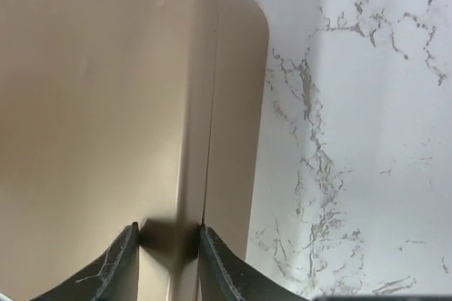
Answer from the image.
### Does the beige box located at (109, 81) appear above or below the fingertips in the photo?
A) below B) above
B)

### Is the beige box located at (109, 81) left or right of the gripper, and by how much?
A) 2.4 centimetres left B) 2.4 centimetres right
A)

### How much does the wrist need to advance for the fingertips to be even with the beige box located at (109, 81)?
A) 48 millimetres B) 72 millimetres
A)

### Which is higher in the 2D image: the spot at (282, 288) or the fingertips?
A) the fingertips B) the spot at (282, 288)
A)

